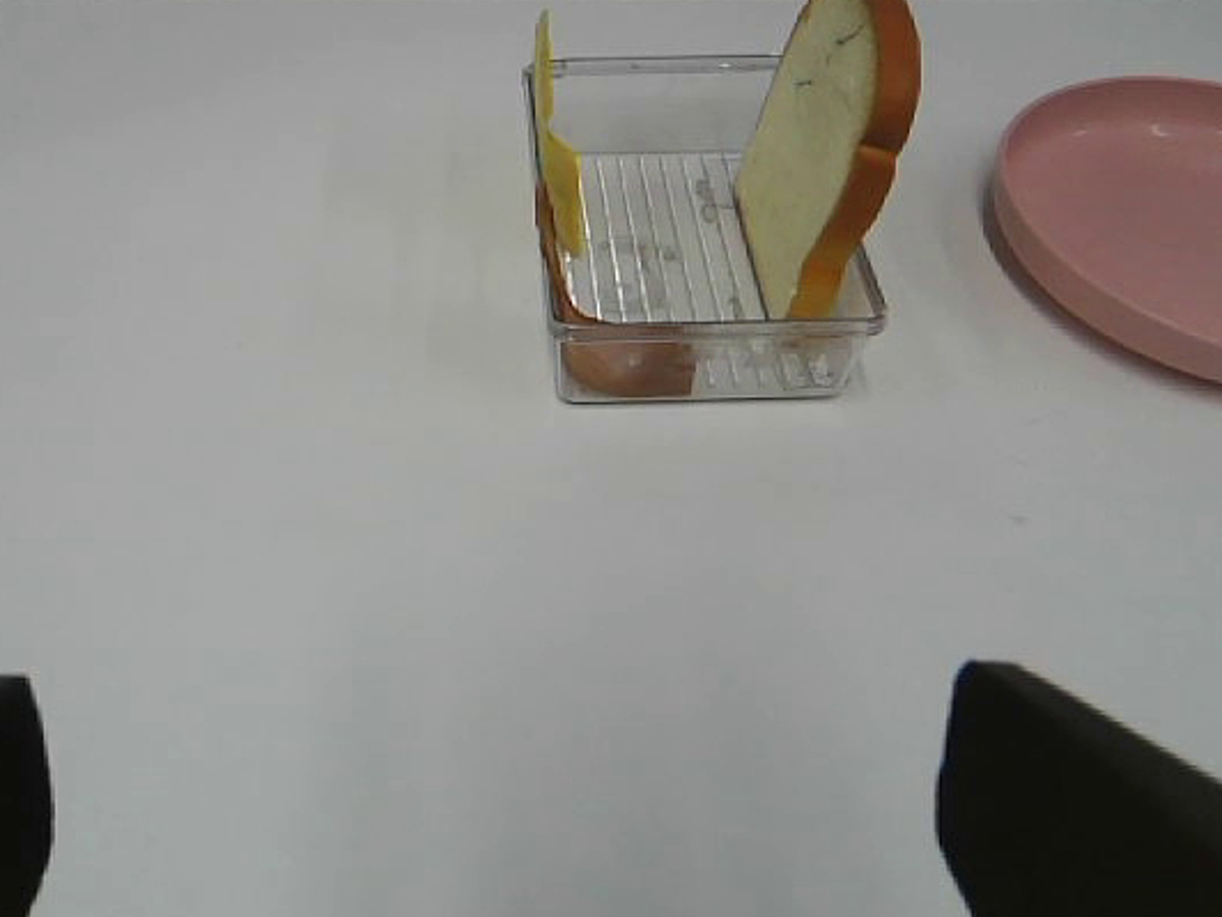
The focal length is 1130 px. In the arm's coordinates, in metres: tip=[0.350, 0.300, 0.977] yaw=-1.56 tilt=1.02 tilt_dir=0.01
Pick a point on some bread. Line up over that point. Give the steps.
Bread: at (832, 127)
Where the gripper would land: below the picture
Error right in the picture ≈ 0.139 m
Error up in the picture ≈ 0.330 m
Picture right, in the arm's axes = (cos(yaw), sin(yaw)) = (cos(-1.56), sin(-1.56)) = (0.011, -1.000)
Picture up, in the arm's axes = (-sin(yaw), cos(yaw)) = (1.000, 0.011)
Move = error right × picture right + error up × picture up = 0.139 × (0.011, -1.000) + 0.330 × (1.000, 0.011) = (0.332, -0.135) m
New position = tip + move = (0.350, 0.300) + (0.332, -0.135) = (0.682, 0.165) m
Distance to move = √(0.332² + (-0.135)²) = 0.358 m
Already lined up (within 0.02 m)? 0.358 ≥ 0.02, so no
